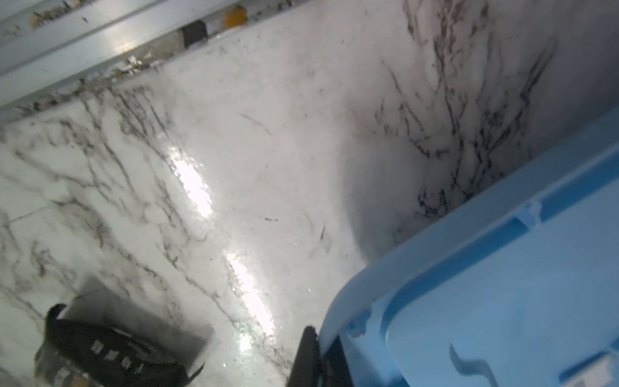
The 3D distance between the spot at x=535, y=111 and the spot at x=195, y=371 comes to 21.7 cm.
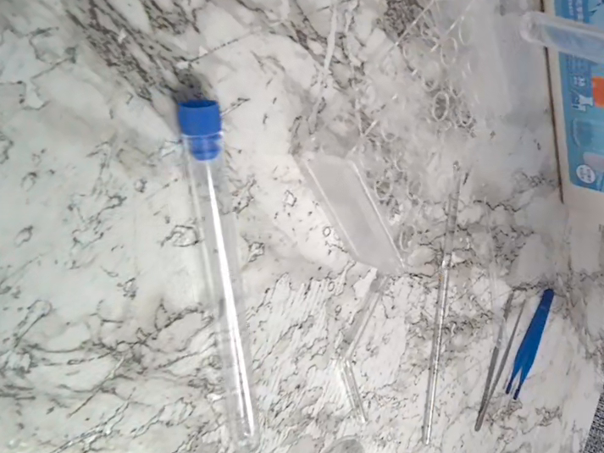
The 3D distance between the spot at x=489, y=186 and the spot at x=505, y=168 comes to 2.4 cm.
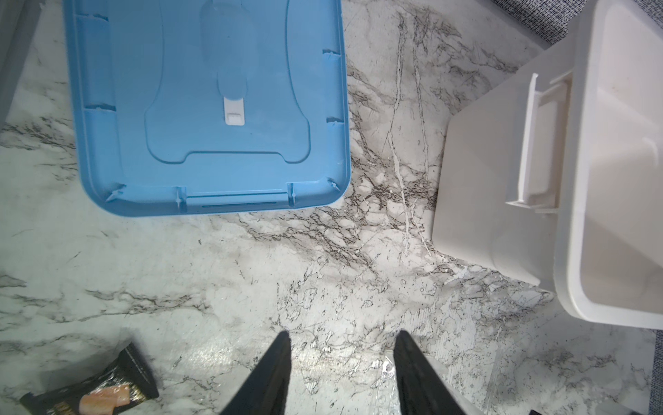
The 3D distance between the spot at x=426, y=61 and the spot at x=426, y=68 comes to 1.0 cm.
